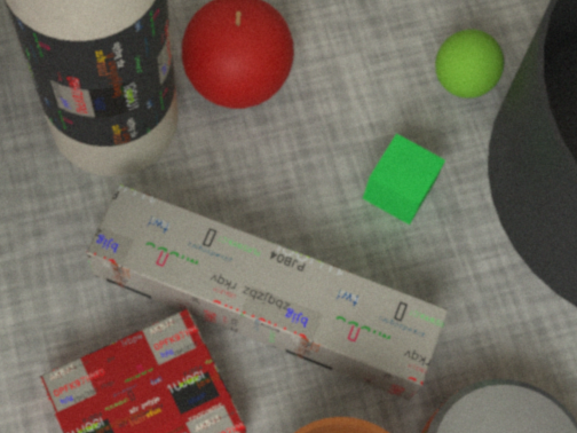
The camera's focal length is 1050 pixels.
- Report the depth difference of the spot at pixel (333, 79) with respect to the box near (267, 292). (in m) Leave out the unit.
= 0.094
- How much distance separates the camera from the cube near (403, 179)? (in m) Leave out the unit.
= 0.585
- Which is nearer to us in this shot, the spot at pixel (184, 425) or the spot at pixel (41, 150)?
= spot at pixel (184, 425)
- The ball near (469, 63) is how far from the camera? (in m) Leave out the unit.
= 0.607
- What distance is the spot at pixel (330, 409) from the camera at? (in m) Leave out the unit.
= 0.567
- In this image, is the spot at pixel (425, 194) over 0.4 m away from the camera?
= yes
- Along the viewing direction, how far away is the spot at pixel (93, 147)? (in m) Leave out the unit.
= 0.574
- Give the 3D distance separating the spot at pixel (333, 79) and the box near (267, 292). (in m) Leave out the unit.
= 0.159
